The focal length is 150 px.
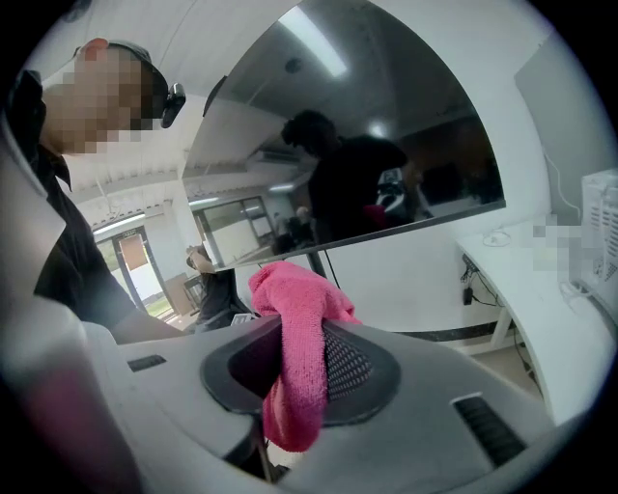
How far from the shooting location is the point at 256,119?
0.33m

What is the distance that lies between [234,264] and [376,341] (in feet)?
2.37

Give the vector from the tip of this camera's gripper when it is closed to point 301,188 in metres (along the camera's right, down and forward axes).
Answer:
(-0.003, -0.187, 0.226)

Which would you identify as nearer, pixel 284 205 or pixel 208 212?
pixel 284 205

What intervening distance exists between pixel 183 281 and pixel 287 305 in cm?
407.4

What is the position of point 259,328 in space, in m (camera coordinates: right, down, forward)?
(-0.027, 0.049, 0.076)

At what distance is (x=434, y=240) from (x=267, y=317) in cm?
76.1

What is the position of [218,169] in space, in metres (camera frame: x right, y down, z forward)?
(-0.348, -0.301, 0.492)

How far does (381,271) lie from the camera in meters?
0.72

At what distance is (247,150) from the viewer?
382mm

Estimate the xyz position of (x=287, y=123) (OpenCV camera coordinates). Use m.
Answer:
(-0.045, -0.291, 0.290)

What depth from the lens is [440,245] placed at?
0.53 meters

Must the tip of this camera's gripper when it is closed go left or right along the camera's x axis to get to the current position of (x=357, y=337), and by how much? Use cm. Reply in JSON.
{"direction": "right", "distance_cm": 3.5}

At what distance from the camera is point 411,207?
0.724 ft

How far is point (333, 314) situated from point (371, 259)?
706 millimetres

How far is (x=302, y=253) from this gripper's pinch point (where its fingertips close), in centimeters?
29.0

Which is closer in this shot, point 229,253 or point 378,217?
point 378,217

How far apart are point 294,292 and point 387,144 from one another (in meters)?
0.28

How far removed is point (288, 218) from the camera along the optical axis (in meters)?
0.39

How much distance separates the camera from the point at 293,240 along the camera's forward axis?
0.40 m

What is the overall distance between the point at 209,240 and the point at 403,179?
0.93 metres

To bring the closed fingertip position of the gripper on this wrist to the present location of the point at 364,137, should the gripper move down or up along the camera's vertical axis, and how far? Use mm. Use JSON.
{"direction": "up", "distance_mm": 251}

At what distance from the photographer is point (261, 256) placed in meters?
0.51

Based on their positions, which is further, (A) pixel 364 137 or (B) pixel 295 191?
(B) pixel 295 191

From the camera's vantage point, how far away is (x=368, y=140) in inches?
8.69

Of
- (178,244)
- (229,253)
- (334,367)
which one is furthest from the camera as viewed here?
(178,244)

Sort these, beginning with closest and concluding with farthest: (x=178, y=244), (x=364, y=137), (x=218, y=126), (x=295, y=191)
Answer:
(x=364, y=137), (x=295, y=191), (x=218, y=126), (x=178, y=244)
